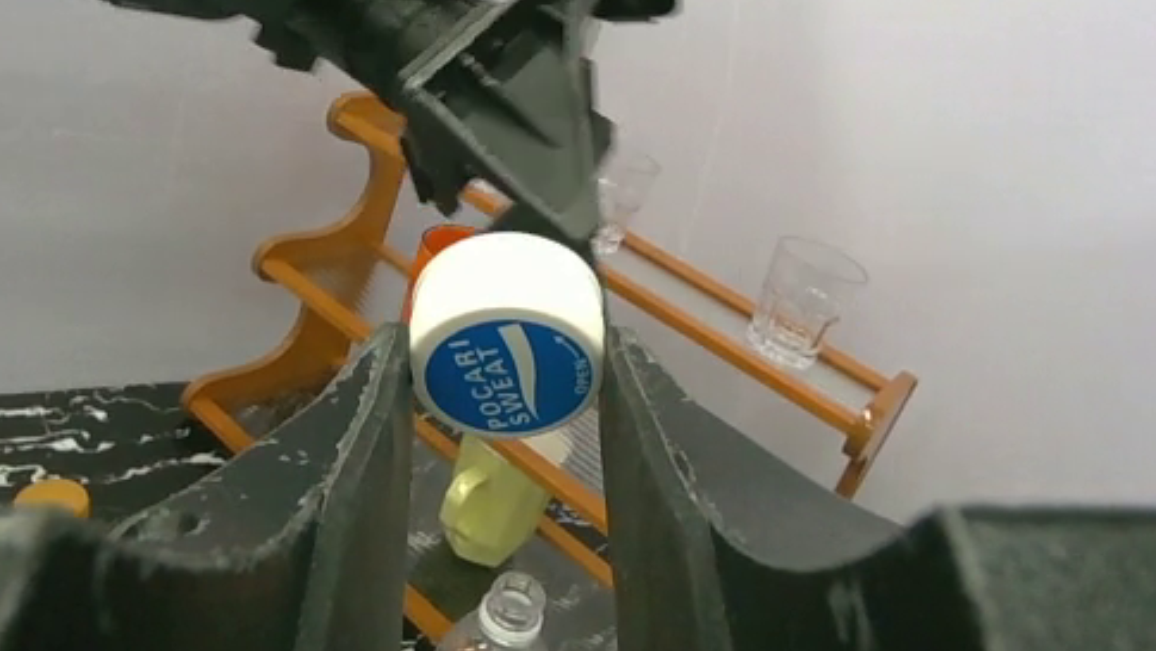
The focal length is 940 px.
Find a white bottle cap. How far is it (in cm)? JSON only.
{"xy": [504, 330], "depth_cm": 12.7}
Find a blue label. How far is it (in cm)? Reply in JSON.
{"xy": [504, 377], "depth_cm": 13.1}
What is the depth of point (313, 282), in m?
0.851
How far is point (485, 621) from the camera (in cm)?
46.1
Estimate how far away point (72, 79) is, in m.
0.753
